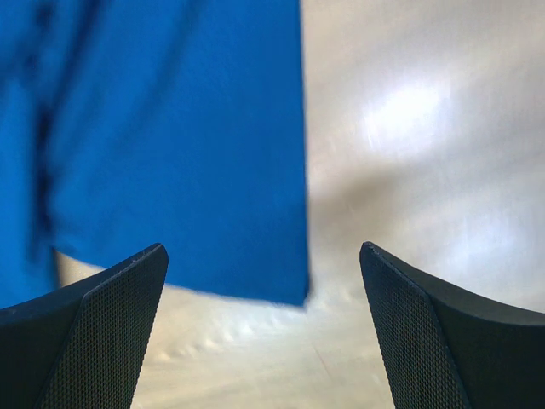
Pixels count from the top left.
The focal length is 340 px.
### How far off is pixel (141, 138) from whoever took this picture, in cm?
~28.0 cm

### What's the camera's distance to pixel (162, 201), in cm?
~28.2 cm

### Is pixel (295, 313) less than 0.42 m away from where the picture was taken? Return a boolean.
true

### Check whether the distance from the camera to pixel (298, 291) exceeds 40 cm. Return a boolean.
false

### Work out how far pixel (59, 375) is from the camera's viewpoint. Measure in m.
~0.075 m

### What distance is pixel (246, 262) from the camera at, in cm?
~26.8 cm

